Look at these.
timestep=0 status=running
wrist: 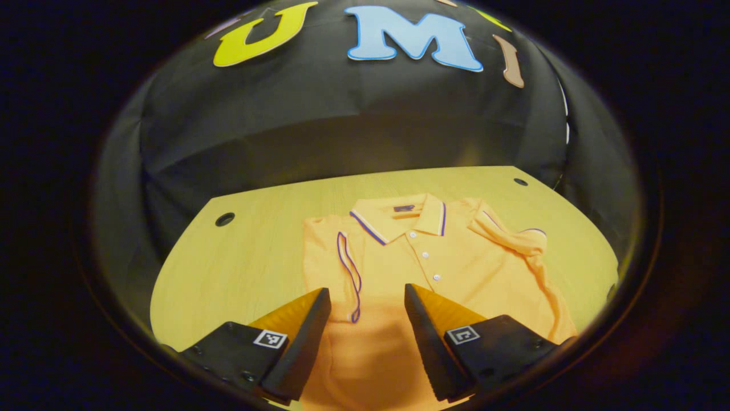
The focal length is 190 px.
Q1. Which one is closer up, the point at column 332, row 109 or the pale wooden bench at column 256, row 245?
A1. the pale wooden bench at column 256, row 245

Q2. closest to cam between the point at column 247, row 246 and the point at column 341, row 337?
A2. the point at column 341, row 337

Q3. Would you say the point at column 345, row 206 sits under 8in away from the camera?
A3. no

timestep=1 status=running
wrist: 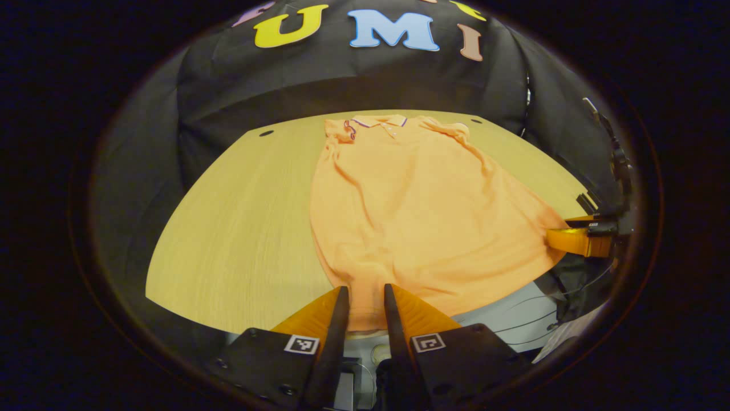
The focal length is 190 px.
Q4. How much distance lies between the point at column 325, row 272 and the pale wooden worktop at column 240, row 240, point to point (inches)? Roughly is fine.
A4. 5in

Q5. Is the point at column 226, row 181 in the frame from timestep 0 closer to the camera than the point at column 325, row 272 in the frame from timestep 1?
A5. no

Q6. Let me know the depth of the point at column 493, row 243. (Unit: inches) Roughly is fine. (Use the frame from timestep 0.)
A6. 9in

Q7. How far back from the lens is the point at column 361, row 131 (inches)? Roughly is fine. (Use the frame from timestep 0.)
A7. 17in

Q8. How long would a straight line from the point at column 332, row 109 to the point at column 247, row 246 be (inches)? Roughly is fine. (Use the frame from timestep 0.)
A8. 16in

